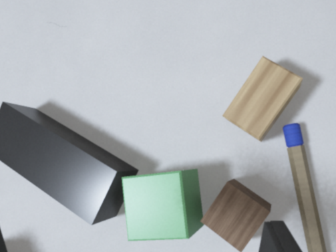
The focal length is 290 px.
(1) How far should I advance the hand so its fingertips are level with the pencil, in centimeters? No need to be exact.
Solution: Along the tool axis, the pencil sits beyond the tool tip by 5 cm.
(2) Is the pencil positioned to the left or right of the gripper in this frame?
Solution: Aligning the TCP with the pencil requires a shift to the right.
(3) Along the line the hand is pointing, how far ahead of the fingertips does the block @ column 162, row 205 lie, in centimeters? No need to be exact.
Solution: The fingertips would draw even with the block @ column 162, row 205 after a forward move of 5 cm.
